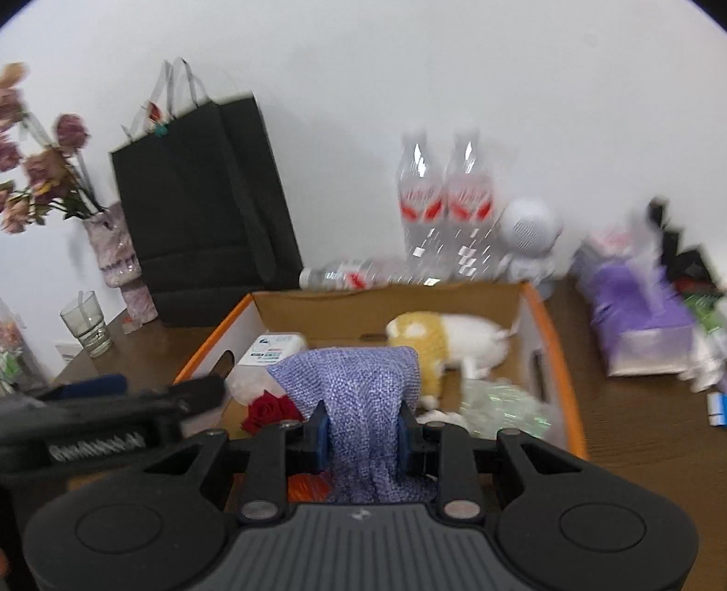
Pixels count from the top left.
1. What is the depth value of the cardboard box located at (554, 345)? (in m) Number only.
0.243
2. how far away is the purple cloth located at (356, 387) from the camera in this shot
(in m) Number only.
0.129
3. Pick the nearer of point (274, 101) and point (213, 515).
point (213, 515)
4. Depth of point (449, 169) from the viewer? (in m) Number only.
0.412
